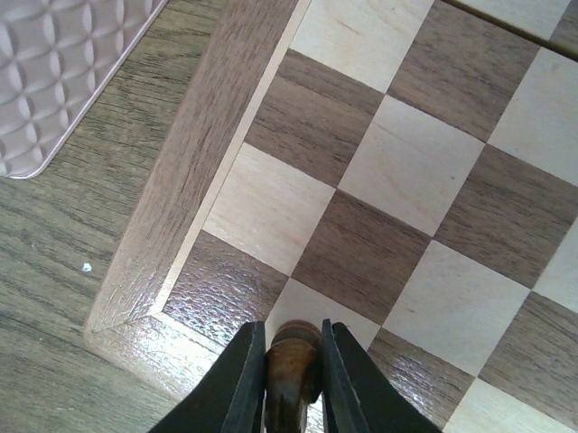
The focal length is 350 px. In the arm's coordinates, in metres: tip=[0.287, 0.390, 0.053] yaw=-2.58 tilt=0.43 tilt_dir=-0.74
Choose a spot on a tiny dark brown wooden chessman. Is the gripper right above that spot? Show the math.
Tiny dark brown wooden chessman: at (293, 355)
Where the gripper would land: (293, 343)
Error right in the picture ≈ 0.001 m
Error up in the picture ≈ 0.000 m
Picture right, in the arm's axes = (cos(yaw), sin(yaw)) = (cos(-2.58), sin(-2.58)) = (-0.846, -0.533)
Picture up, in the arm's axes = (-sin(yaw), cos(yaw)) = (0.533, -0.846)
Move = error right · picture right + error up · picture up = 0.001 · (-0.846, -0.533) + 0.000 · (0.533, -0.846) = (-0.001, -0.001) m
Goal = tip + move = (0.287, 0.390) + (-0.001, -0.001) = (0.286, 0.389) m
Distance to move = √((-0.001)² + (-0.001)²) = 0.001 m
Lined up (within 0.02 m)? 0.001 < 0.02, so yes
